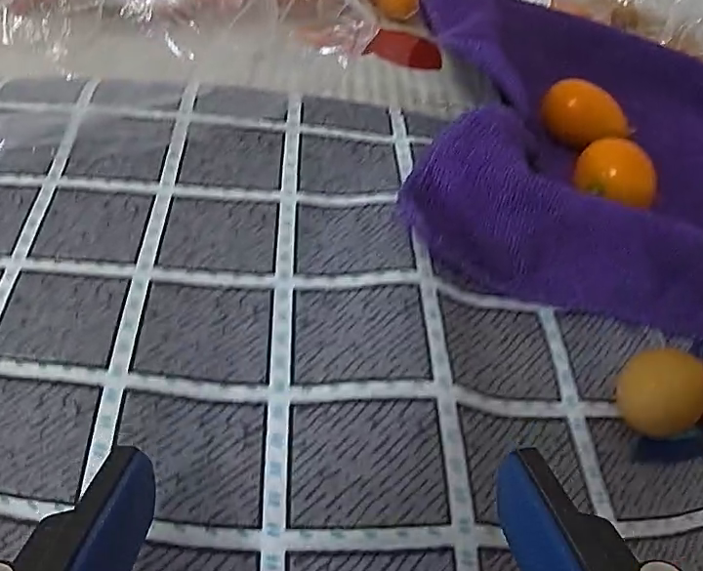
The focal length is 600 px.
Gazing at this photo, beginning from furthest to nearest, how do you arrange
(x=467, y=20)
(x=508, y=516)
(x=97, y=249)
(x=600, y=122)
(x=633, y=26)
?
1. (x=633, y=26)
2. (x=467, y=20)
3. (x=600, y=122)
4. (x=97, y=249)
5. (x=508, y=516)

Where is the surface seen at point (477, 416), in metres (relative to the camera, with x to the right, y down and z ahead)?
(0.033, 0.034, 0.151)

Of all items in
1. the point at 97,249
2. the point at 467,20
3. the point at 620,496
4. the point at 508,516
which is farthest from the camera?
the point at 467,20

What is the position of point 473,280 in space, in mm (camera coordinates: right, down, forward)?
(39, -2, 188)

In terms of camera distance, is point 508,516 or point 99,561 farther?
point 508,516

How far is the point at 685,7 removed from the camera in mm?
353

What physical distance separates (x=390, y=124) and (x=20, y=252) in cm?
14.9

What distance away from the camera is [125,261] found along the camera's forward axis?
0.564 ft

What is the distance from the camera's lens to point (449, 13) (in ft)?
0.968

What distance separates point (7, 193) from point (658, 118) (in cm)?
32.4

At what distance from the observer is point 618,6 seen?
0.367 metres

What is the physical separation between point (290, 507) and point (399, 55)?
0.850ft

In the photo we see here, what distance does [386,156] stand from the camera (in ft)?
0.731

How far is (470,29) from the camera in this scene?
256 mm

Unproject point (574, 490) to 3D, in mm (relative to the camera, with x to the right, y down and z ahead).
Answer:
(58, 52, 140)

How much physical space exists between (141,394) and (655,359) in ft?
0.451

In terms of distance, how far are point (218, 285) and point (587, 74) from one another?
0.826 ft

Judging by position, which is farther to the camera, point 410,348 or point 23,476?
point 410,348

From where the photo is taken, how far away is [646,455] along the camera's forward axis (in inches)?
5.92

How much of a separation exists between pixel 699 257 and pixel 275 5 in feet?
0.675

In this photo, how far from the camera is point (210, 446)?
136 mm

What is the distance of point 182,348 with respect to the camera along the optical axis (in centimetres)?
15.4
